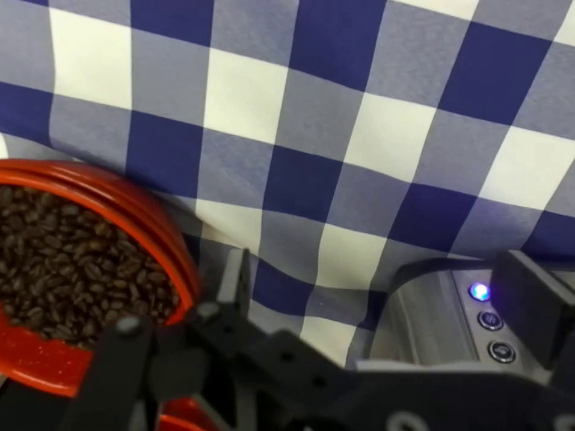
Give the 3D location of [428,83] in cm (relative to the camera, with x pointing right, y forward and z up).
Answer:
(7.0, 21.9, 6.6)

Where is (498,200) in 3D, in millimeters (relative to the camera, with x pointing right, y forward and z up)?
(120, 251, 9)

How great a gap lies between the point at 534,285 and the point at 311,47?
0.474ft

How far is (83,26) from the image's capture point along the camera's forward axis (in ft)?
0.703

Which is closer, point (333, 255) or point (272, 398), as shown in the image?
point (272, 398)

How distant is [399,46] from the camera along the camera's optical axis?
211mm

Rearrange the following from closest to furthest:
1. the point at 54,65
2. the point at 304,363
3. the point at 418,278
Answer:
the point at 304,363 < the point at 54,65 < the point at 418,278

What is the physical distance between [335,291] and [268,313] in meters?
0.053

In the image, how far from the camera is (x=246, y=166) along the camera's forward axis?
25.1cm

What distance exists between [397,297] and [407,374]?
17.3cm

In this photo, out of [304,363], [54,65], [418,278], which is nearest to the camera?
[304,363]

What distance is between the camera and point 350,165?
0.809 ft

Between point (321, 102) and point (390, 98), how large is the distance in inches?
1.37

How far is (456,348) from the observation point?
0.220m

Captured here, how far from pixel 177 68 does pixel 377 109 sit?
104mm

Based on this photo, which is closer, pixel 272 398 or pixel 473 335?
pixel 272 398

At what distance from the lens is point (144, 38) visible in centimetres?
21.7

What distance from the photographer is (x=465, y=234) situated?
0.870ft

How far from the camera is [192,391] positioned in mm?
114

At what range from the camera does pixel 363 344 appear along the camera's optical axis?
325mm

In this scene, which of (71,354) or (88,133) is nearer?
(88,133)

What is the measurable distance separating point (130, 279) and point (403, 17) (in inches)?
8.16

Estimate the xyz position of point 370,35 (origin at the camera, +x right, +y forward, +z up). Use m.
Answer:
(0.039, 0.209, 0.085)
